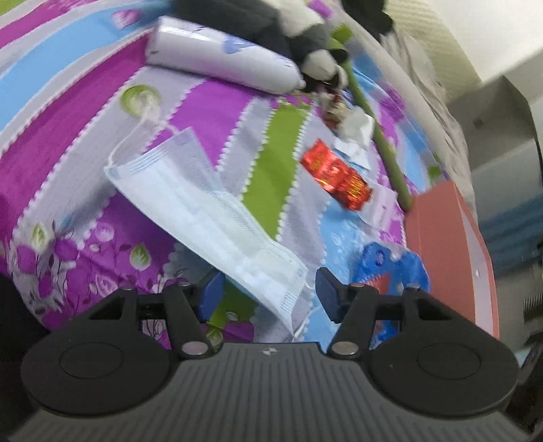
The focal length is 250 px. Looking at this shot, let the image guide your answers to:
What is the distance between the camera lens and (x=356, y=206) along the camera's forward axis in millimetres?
313

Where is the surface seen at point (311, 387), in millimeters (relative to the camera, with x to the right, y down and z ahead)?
(9, 38, 45)

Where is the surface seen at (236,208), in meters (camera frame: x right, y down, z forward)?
(-0.028, -0.004, 0.202)

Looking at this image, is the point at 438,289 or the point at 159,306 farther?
the point at 438,289

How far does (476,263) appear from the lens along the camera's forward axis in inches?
20.84

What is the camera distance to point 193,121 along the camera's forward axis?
0.235 meters

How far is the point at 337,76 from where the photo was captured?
38.5 centimetres

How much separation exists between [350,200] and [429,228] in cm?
20.4

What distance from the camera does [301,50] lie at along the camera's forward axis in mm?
352

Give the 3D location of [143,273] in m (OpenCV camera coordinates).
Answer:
(-0.093, 0.043, 0.165)

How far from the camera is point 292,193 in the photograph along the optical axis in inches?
10.61

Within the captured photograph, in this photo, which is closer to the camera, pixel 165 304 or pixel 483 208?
pixel 165 304

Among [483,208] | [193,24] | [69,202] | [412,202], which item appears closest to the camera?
[69,202]

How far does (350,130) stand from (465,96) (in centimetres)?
207.8

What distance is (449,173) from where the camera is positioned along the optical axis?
0.730 meters

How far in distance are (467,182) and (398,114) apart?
54.7 cm

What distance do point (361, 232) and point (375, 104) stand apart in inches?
16.22

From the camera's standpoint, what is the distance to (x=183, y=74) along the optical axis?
0.250 m

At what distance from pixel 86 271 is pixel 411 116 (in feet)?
2.629

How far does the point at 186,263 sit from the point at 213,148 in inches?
4.53

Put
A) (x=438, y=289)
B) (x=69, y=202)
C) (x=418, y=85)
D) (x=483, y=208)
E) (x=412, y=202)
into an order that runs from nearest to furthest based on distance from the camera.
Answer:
(x=69, y=202) → (x=438, y=289) → (x=412, y=202) → (x=418, y=85) → (x=483, y=208)

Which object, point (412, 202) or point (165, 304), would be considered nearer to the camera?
point (165, 304)

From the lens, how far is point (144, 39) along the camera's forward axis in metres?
0.222
